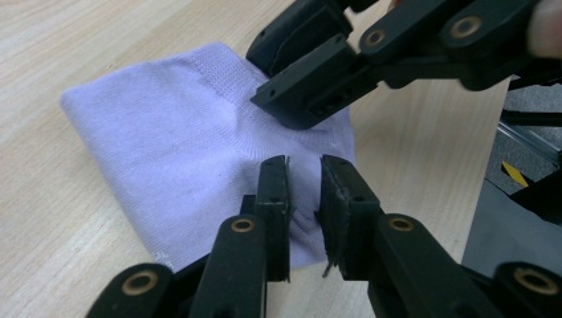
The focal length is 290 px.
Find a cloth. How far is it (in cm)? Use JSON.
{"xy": [180, 139], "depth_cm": 9.5}
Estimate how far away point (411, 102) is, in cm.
17.1
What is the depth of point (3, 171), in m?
0.11
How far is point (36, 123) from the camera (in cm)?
11.5
